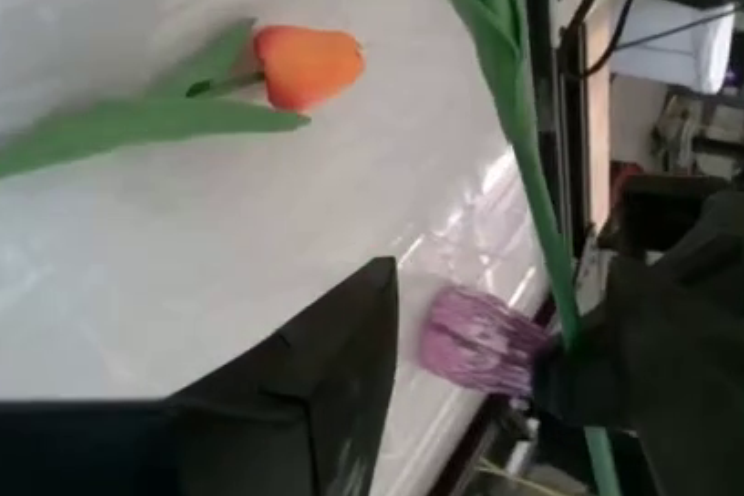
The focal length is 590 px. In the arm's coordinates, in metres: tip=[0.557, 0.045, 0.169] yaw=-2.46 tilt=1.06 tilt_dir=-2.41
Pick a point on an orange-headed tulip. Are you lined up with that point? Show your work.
Orange-headed tulip: pixel (312, 57)
Going straight down, the gripper lands at: (36, 167)
Error right in the image ≈ 0.091 m
Error up in the image ≈ 0.028 m
Image right, in the arm's axes = (cos(yaw), sin(yaw)) = (cos(-2.46), sin(-2.46)) = (-0.777, -0.630)
Image up, in the arm's axes = (-sin(yaw), cos(yaw)) = (0.630, -0.777)
Move = error right × image right + error up × image up = 0.091 × (-0.777, -0.630) + 0.028 × (0.630, -0.777) = (-0.053, -0.079) m
Target = tip + move = (0.557, 0.045) + (-0.053, -0.079) = (0.504, -0.034) m
Distance to move = √((-0.053)² + (-0.079)²) = 0.095 m
Lined up (within 0.02 m)? 0.095 ≥ 0.02, so no
